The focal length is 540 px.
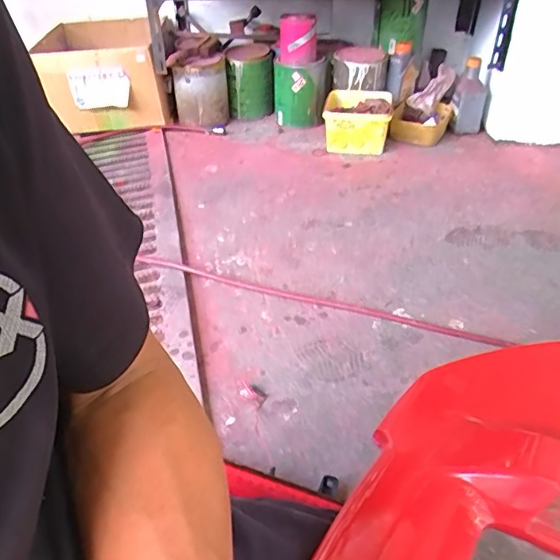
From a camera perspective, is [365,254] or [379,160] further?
[379,160]

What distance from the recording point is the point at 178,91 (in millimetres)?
1682

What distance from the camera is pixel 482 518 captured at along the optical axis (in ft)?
1.57

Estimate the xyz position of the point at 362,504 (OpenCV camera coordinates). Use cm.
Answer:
(7.7, 21.0, 50.2)

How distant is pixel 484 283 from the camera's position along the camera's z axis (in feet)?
3.90

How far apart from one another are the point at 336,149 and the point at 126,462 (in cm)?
140.4

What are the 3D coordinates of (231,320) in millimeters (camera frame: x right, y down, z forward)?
(-94, 80, 1046)

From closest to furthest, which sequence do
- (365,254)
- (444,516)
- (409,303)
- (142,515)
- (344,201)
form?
(142,515) < (444,516) < (409,303) < (365,254) < (344,201)

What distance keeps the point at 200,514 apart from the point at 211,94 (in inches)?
63.75

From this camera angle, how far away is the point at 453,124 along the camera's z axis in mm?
1731

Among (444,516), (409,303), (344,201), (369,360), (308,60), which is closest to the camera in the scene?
(444,516)

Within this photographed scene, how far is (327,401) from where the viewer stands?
2.910 feet

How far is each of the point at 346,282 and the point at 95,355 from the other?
2.855ft

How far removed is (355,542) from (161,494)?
0.863ft

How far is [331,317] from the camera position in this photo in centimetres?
104.1

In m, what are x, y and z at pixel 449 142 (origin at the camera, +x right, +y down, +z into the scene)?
(0.553, -0.449, 1.760)

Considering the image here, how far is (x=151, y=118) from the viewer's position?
165.9 cm

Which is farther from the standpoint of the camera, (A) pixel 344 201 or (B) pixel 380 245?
(A) pixel 344 201

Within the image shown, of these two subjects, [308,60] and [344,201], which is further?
[308,60]

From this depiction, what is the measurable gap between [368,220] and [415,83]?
70.7cm

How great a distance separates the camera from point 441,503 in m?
0.49

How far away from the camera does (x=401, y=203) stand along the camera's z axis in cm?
139.0

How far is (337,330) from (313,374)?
11.7 cm
